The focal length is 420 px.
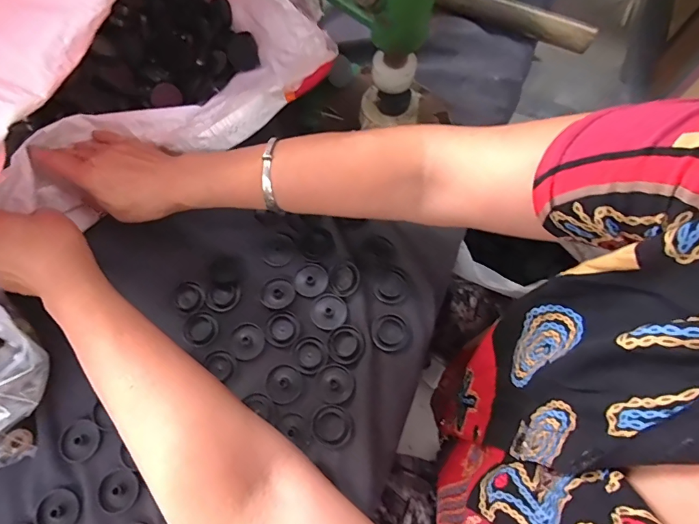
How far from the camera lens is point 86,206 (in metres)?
0.411

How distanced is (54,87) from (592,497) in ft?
1.350

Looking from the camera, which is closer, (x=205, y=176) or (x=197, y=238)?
(x=205, y=176)

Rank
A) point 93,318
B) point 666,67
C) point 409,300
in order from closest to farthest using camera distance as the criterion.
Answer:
point 93,318 → point 409,300 → point 666,67

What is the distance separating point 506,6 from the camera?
0.504 m

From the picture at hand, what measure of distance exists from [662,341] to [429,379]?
0.671m

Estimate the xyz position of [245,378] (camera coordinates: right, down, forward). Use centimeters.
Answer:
(-9.5, 10.6, 37.1)

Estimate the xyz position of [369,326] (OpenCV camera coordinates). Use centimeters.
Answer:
(1.7, 6.0, 38.8)

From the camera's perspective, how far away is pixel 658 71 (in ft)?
3.453

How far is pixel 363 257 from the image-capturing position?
1.360 ft

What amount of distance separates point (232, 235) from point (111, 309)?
5.97 inches

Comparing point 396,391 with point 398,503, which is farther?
point 398,503

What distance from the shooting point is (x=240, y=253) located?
1.349ft

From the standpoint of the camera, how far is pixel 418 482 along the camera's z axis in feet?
1.465

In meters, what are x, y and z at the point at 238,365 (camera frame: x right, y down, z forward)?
(-0.102, 0.095, 0.376)

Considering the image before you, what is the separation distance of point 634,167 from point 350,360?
0.255 metres

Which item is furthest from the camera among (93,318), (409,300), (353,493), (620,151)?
(409,300)

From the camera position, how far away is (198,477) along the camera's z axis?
22.0 cm

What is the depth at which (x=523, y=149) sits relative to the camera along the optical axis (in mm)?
266

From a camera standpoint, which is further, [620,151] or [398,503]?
[398,503]

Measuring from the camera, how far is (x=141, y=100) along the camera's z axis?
44.6 cm

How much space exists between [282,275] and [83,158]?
21.5 cm

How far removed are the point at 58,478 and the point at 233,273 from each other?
0.227m
